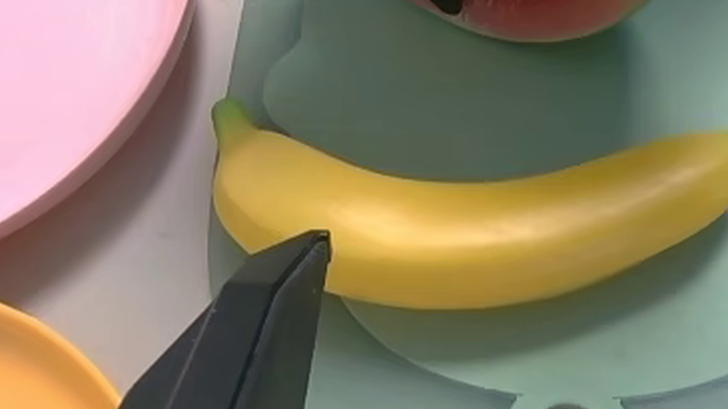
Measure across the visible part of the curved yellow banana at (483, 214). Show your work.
Actual size ≈ 12.5 cm
Edge pixels: (214, 197), (700, 228)
Size in pixels = √((700 - 214)² + (228 - 197)²) = 487 px
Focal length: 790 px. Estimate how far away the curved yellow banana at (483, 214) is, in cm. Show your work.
Depth = focal length × actual size / size in pixels = 790 × 12.5 / 487 = 20.3 cm
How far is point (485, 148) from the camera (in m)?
0.231
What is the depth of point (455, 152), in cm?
23.1
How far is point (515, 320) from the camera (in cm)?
20.9
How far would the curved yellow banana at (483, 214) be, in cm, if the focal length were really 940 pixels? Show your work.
Depth = focal length × actual size / size in pixels = 940 × 12.5 / 487 = 24.1 cm
